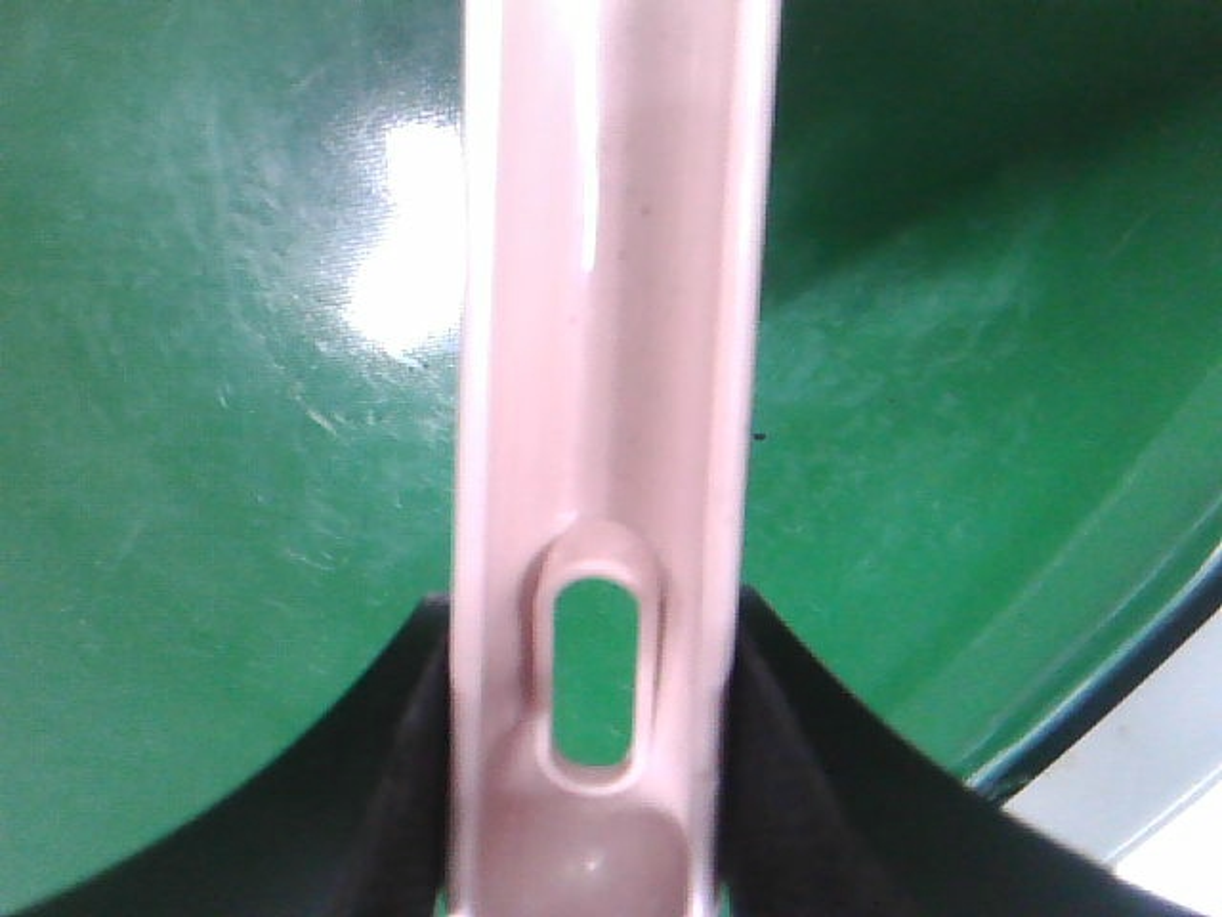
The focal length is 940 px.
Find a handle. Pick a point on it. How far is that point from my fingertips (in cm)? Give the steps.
Where the fingertips would meet: pixel (587, 655), depth ~ 12.0 cm
Handle: pixel (611, 346), depth ~ 11.9 cm
Forward = object depth - fingertip depth = 11.9 - 12.0 = -0.1 cm
Right of the fingertips ~ 0.3 cm
Down from the fingertips ~ -3.9 cm
Total distance = sqrt(forward**2 + right**2 + down**2) = sqrt((-0.1)**2 + 0.3**2 + (-3.9)**2) = 3.9 cm
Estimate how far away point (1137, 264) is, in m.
0.18
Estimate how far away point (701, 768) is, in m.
0.08
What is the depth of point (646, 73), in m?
0.11
